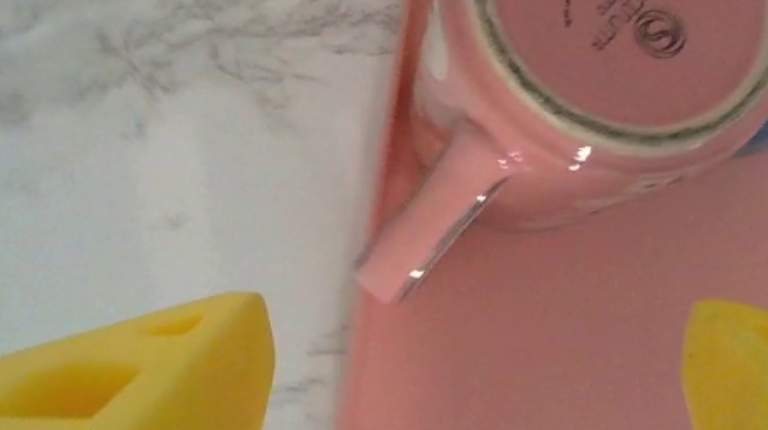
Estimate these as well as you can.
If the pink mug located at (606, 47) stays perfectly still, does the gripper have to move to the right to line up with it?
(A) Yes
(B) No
A
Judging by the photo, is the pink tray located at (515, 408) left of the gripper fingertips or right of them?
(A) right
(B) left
A
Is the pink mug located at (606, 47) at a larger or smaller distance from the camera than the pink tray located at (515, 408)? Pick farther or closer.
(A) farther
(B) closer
B
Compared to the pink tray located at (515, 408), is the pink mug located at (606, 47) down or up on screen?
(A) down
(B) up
B
